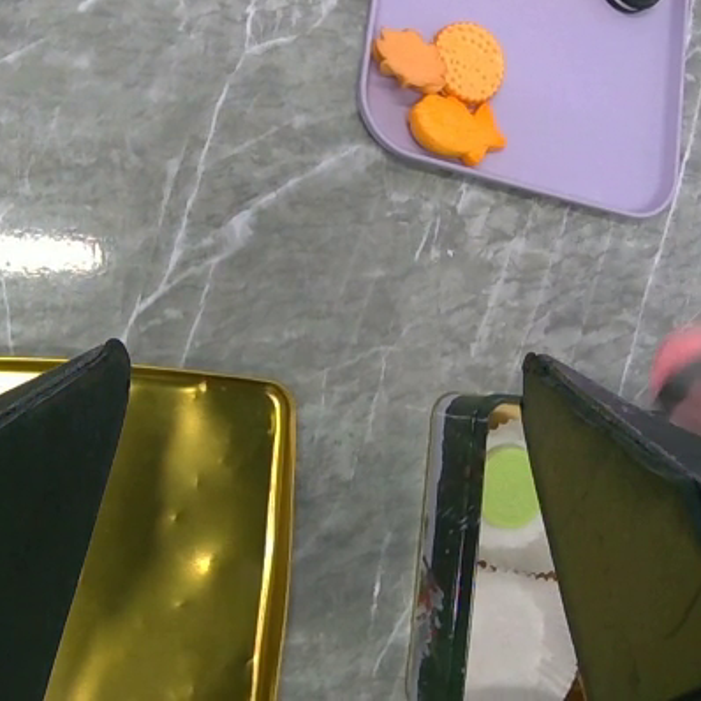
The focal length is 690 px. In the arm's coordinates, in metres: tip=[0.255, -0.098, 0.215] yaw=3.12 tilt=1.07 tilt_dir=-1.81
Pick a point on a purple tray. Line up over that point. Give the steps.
Purple tray: at (589, 101)
Where the gripper would land: (189, 373)
Gap right in the picture ≈ 0.241 m
Gap up in the picture ≈ 0.175 m
Picture right, in the arm's axes = (cos(yaw), sin(yaw)) = (cos(3.12), sin(3.12)) = (-1.000, 0.022)
Picture up, in the arm's axes = (-sin(yaw), cos(yaw)) = (-0.022, -1.000)
Move = gap right × picture right + gap up × picture up = 0.241 × (-1.000, 0.022) + 0.175 × (-0.022, -1.000) = (-0.245, -0.170) m
Goal = tip + move = (0.255, -0.098) + (-0.245, -0.170) = (0.010, -0.268) m
Distance to move = √((-0.245)² + (-0.170)²) = 0.298 m
Lined up before moving (within 0.02 m)? 0.298 ≥ 0.02, so no
